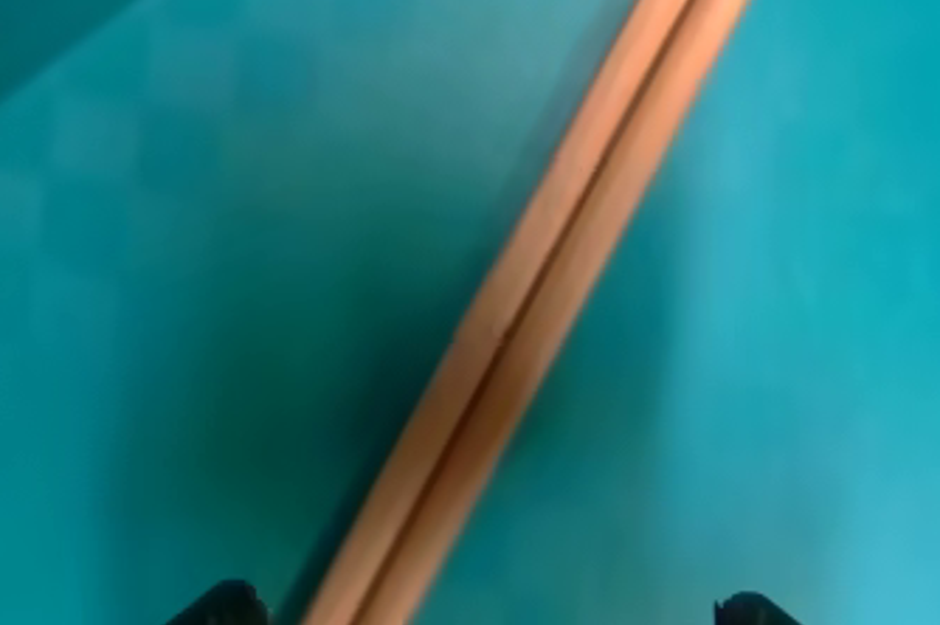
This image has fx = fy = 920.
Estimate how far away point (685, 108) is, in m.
0.132
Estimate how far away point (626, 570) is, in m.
0.139
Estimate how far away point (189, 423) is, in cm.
13.7
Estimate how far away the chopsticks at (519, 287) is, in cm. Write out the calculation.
Physical size ~ 1.4 cm
Endpoints: (489, 271), (576, 318)
Size in pixels = sqrt((576 - 489)**2 + (318 - 271)**2) = 99 px
Distance = focal length * physical size / size in pixels = 920 * 1.4 / 99 = 13.0 cm
